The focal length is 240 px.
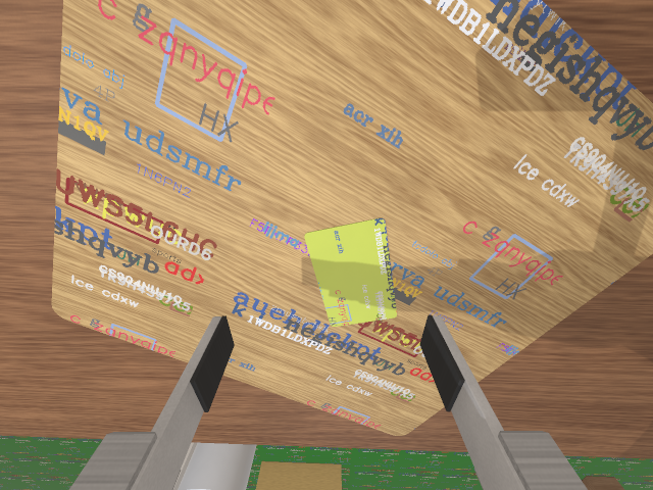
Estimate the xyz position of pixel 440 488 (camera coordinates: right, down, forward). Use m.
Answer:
(0.783, 1.675, 1.660)

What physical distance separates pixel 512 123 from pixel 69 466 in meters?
2.876

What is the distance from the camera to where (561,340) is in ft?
0.657

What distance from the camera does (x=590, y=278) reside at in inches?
6.75

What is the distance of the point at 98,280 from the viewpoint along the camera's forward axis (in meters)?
0.183

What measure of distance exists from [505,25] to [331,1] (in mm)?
81

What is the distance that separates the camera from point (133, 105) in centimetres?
13.0

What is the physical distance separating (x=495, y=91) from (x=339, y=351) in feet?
0.681

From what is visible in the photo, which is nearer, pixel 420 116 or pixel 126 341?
pixel 420 116

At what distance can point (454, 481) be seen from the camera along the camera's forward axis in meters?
1.607

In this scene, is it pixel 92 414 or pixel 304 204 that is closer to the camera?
pixel 304 204

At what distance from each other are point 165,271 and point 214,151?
3.89 inches

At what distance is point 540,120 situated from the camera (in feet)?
0.421

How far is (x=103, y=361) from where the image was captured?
22.8cm

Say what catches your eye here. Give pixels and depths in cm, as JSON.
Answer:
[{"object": "card", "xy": [353, 272], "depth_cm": 17.3}]

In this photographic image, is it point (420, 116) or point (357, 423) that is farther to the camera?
point (357, 423)

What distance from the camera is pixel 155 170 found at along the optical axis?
14.5 centimetres

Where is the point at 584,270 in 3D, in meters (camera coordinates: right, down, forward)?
(0.180, 0.017, 0.169)
